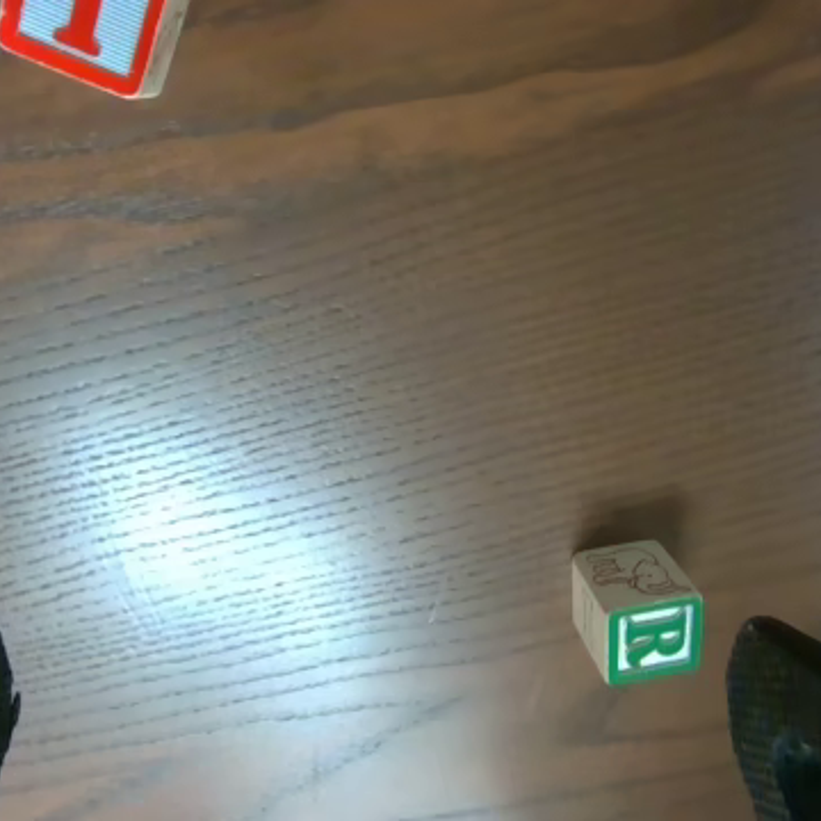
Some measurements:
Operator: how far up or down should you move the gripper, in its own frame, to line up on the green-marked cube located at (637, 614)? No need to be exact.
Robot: It's 0.08 m down in the gripper's frame.
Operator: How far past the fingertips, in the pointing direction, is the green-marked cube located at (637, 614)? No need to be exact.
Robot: 0.10 m along the approach axis.
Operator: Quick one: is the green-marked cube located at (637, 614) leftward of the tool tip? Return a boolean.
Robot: false
